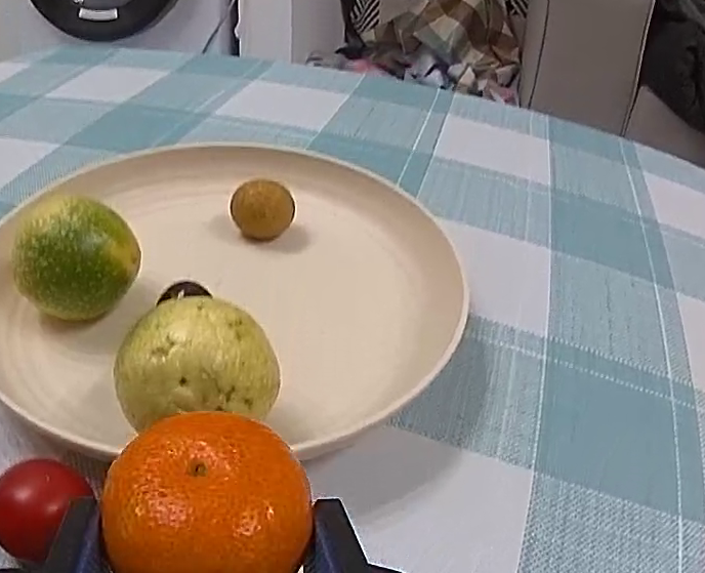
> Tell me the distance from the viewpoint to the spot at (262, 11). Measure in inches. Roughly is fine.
Maybe 52 in.
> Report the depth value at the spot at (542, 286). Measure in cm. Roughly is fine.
Maybe 29 cm.
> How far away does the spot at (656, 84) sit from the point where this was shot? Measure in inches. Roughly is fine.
About 38 in.
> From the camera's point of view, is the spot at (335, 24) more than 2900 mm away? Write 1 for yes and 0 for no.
0
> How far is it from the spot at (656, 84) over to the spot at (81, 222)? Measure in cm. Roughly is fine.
About 105 cm.
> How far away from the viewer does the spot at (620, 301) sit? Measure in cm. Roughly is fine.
I'd say 29 cm.
